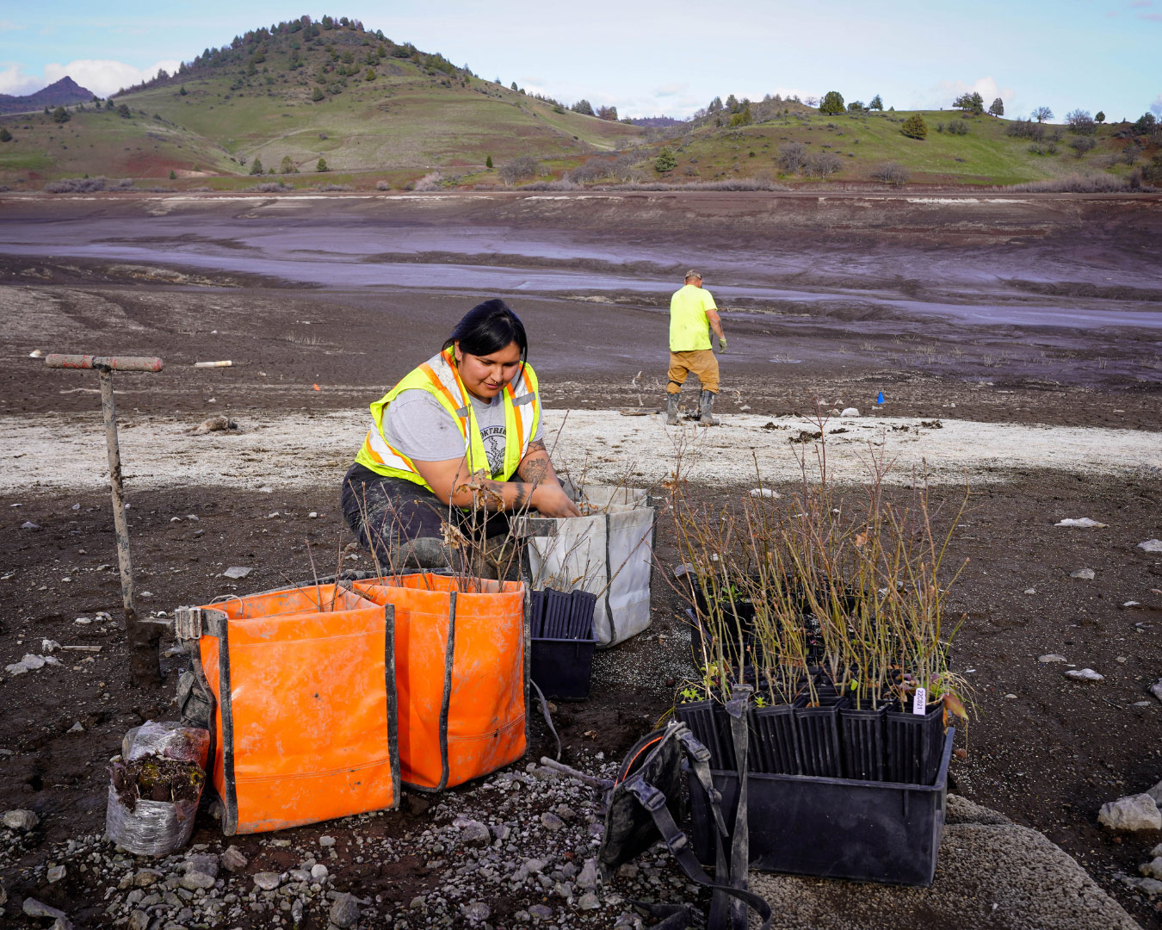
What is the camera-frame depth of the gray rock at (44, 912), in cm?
210.9
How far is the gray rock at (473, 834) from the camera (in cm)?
249.6
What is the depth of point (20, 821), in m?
2.443
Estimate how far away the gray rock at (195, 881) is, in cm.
223.4
